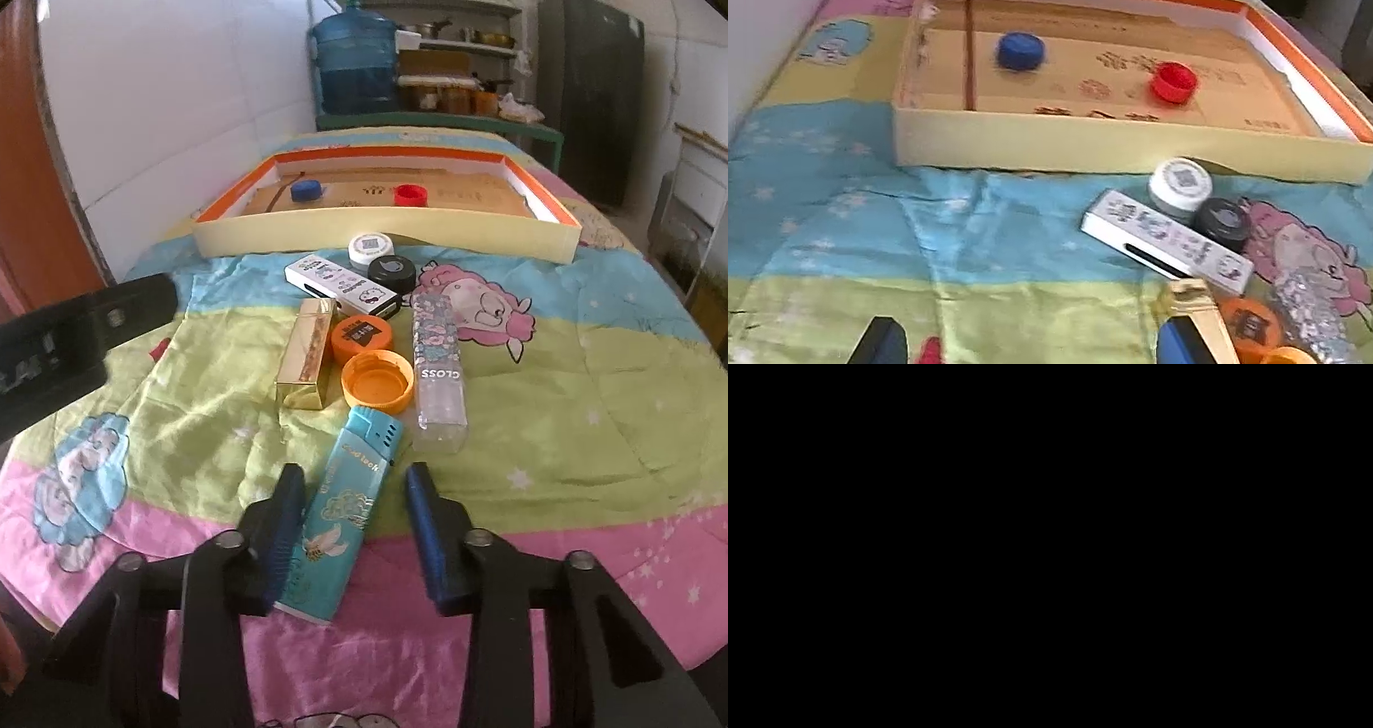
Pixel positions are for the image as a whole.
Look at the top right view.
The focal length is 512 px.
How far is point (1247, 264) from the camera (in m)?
0.213
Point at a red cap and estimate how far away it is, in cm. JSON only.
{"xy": [1175, 84], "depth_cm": 33.5}
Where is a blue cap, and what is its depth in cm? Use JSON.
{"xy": [1019, 51], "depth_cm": 31.2}
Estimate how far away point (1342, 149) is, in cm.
26.9
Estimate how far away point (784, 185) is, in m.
0.225
